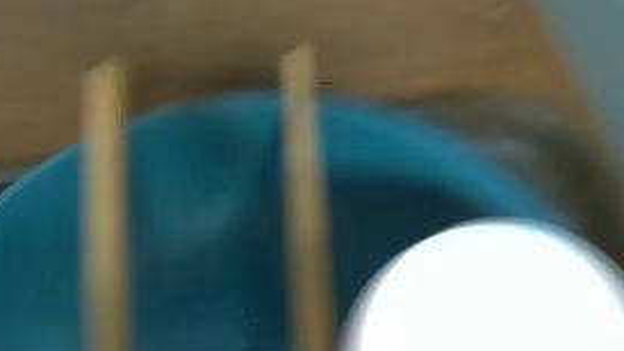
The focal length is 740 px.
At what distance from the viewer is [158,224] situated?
242mm

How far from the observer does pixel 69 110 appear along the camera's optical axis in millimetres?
278

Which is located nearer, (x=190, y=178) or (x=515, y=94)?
(x=190, y=178)

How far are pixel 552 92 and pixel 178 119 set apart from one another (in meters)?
0.169

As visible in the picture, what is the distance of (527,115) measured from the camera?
0.961 feet

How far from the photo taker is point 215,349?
0.241 metres

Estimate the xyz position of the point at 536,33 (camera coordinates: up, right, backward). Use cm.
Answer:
(6.4, 10.1, -32.5)

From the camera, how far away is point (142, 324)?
0.242m

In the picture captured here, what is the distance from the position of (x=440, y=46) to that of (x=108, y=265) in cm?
17.9

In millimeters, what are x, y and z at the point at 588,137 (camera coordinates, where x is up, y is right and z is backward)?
(16, 116, -297)

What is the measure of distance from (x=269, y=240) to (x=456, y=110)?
0.095 meters

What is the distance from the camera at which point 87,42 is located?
0.292 metres

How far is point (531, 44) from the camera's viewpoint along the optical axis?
1.055ft

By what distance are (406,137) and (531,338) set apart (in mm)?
87

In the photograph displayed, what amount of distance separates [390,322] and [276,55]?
0.525 feet

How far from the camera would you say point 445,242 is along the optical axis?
17.4cm

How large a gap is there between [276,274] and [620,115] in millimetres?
153

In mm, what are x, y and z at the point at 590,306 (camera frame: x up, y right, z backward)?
(-32, 68, -173)

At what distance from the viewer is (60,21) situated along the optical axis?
0.294m
